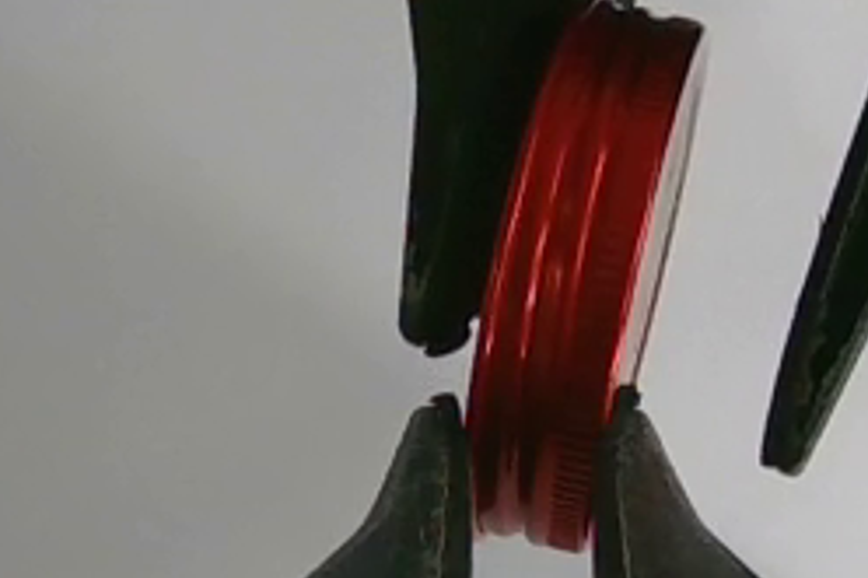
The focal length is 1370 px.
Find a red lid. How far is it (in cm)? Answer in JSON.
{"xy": [582, 278], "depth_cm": 13.3}
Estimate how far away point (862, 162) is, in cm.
13.5
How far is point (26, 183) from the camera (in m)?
0.588
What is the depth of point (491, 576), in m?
0.743
